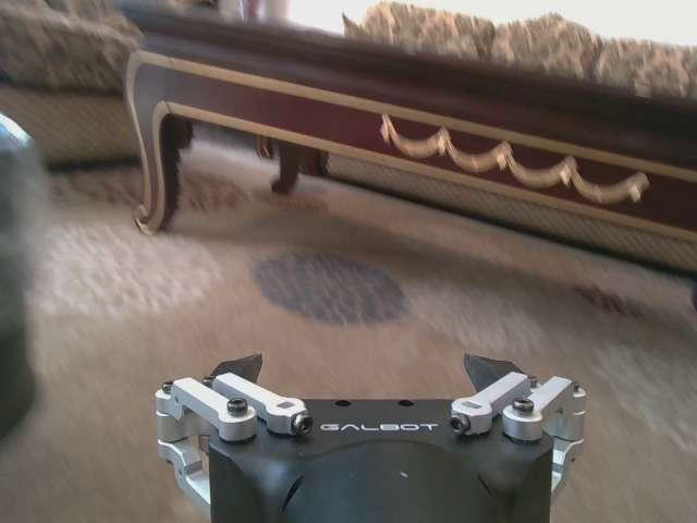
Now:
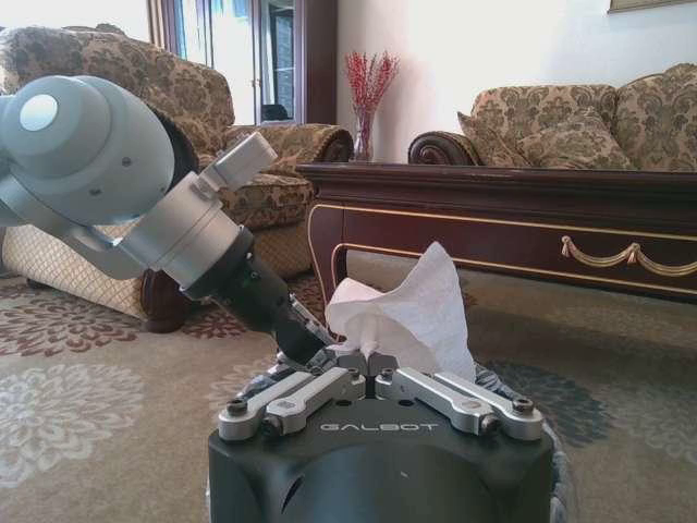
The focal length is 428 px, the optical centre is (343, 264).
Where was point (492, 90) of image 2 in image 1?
[383, 2]
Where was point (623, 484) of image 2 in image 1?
[398, 352]
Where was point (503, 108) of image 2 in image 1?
[390, 20]
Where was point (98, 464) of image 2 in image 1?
out of view
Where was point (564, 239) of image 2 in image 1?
[383, 117]
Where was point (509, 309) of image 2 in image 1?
[357, 217]
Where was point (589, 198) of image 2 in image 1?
[411, 80]
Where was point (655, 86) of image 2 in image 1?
[526, 28]
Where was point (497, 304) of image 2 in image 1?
[347, 212]
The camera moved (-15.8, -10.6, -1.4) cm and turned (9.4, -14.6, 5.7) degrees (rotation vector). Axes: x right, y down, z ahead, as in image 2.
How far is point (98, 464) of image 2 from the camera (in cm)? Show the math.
Same point in image 1: out of view, so can't triangulate
Depth by eye ≈ 73.1 cm
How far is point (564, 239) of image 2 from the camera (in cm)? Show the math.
Same point in image 1: (383, 117)
Lens distortion: small
With the camera's turn undone = (383, 117) rotated by (-9.4, 14.6, -5.7) degrees = (482, 178)
Shift in x = 482 - 564 = -82 px
Pixels from centre = 482 - 343 = 139 px
Depth = (focal length × move right - pixels from centre × move ahead) / shift = (428 × (-15.8) - 139 × (-1.4)) / (-82) = (-6762.4 - (-194.6)) / (-82) = -6567.8 / (-82) = 80.1 cm
